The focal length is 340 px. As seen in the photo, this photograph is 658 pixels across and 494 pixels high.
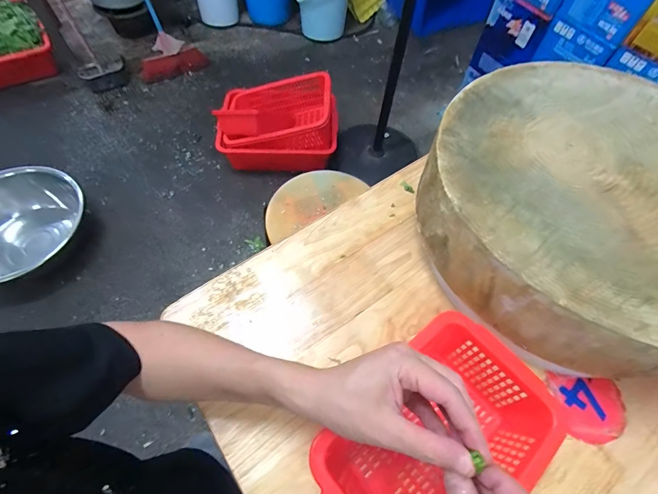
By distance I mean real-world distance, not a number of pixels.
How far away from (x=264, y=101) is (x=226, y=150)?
1.087 feet

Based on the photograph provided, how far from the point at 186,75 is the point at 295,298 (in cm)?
188.0

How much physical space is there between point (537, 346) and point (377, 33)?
220.8 centimetres

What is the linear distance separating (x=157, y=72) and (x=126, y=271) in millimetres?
1178

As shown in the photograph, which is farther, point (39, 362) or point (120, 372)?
point (120, 372)

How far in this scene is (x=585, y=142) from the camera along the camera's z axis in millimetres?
429

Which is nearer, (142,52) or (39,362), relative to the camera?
(39,362)

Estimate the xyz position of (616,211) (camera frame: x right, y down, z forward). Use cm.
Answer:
(32.0, -4.0, 38.1)

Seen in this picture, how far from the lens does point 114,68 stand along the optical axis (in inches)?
75.81

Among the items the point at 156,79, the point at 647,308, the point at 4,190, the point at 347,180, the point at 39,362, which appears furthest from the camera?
the point at 156,79

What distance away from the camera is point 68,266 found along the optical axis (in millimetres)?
1332

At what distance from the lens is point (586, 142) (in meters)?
0.428

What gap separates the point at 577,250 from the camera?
0.346 m

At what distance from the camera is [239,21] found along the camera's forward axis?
2.222m

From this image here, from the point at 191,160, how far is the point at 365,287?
4.493 ft

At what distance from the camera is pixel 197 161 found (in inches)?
62.04

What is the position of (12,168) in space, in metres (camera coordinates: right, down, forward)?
(-1.231, -0.303, 1.331)

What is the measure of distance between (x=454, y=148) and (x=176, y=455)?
0.609m

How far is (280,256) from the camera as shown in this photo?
506mm

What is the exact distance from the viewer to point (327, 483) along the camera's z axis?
1.011ft

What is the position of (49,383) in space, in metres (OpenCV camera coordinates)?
(-0.214, 0.104, 0.262)

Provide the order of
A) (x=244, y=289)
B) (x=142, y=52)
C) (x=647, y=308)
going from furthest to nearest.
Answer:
(x=142, y=52) → (x=244, y=289) → (x=647, y=308)
